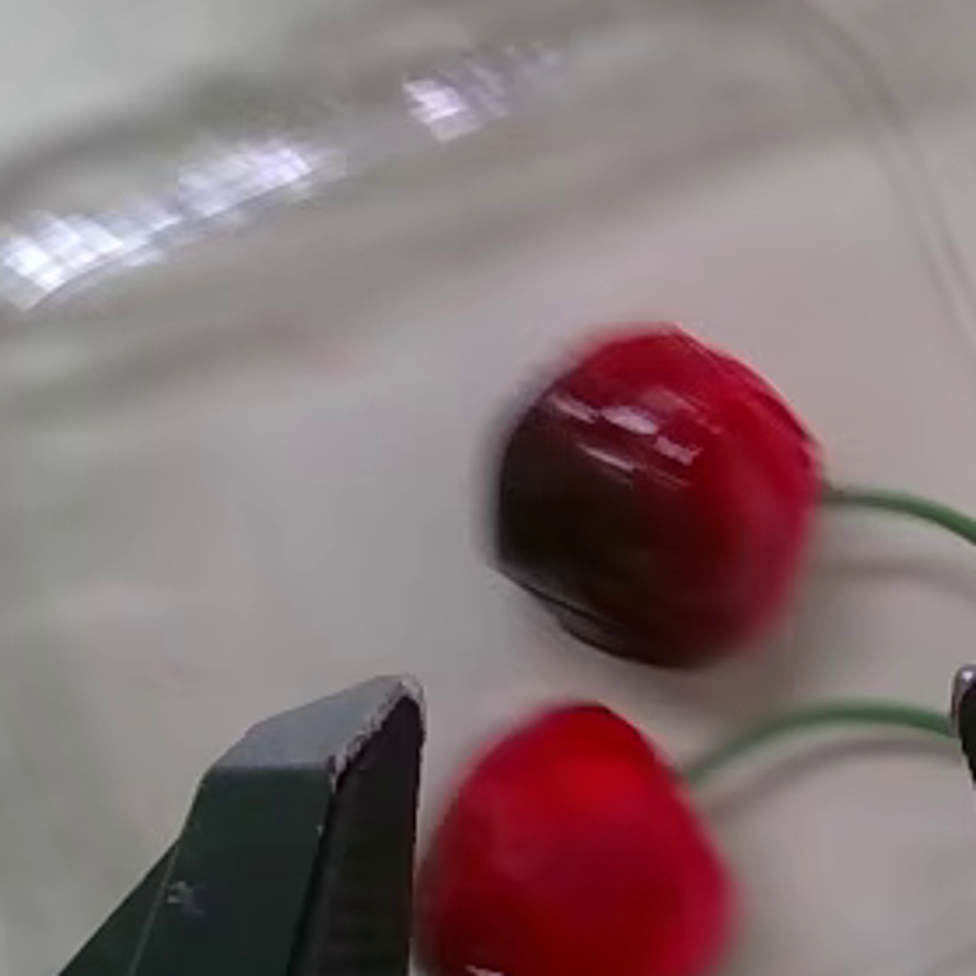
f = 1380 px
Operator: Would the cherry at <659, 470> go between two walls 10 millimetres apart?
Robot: No.
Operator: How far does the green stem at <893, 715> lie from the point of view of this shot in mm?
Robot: 141 millimetres.
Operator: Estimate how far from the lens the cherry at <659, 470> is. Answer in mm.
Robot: 130 millimetres.
